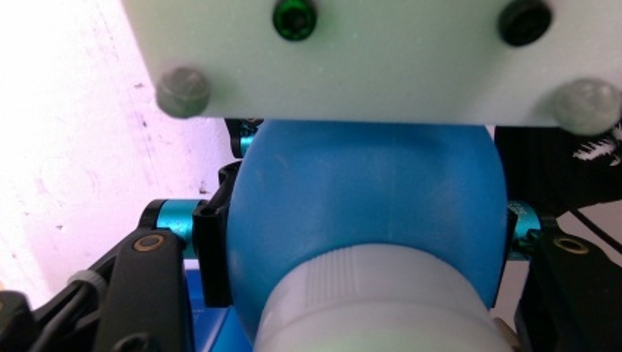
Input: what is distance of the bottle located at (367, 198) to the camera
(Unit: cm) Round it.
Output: 7 centimeters
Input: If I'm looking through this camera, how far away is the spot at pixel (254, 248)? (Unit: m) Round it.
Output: 0.07 meters
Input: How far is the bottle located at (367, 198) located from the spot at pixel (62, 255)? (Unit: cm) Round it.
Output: 38 centimeters
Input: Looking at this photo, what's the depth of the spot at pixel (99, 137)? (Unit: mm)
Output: 278 millimeters
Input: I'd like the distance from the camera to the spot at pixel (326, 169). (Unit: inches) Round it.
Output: 3 inches
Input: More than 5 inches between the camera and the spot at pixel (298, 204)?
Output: Nope
